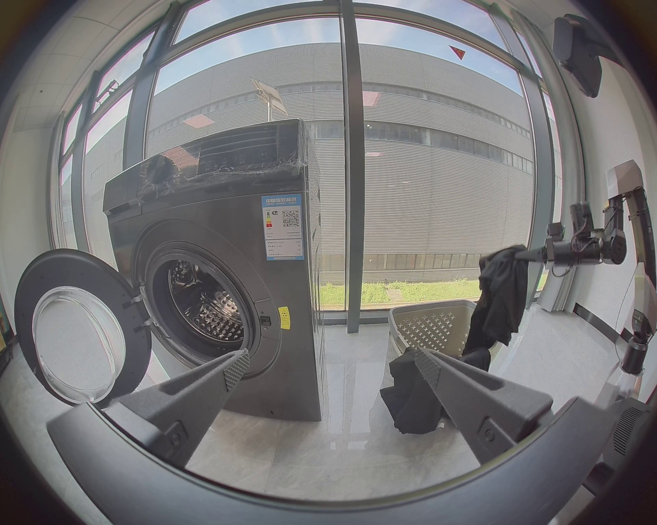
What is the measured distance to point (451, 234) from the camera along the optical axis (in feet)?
2.97

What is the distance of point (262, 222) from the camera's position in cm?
27.9

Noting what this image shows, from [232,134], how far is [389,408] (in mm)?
786

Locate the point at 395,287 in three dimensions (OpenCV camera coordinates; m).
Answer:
(0.407, 0.155, 1.025)

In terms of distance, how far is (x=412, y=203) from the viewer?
85.5cm

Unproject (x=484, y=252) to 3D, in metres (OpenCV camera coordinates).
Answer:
(1.038, -0.063, 0.942)

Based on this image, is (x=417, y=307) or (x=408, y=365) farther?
(x=417, y=307)

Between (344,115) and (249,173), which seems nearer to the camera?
(249,173)

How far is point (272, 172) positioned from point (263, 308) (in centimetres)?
25.3

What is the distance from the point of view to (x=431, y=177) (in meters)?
0.80

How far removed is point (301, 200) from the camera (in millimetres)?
270

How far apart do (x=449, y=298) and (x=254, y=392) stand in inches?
48.19

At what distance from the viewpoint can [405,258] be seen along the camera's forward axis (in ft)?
3.18

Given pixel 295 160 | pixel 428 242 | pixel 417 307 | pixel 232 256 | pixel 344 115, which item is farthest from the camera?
pixel 428 242

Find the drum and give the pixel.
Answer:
(202, 308)

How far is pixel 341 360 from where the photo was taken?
775 mm

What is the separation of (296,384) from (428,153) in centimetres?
113.4

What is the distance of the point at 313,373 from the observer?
389 millimetres
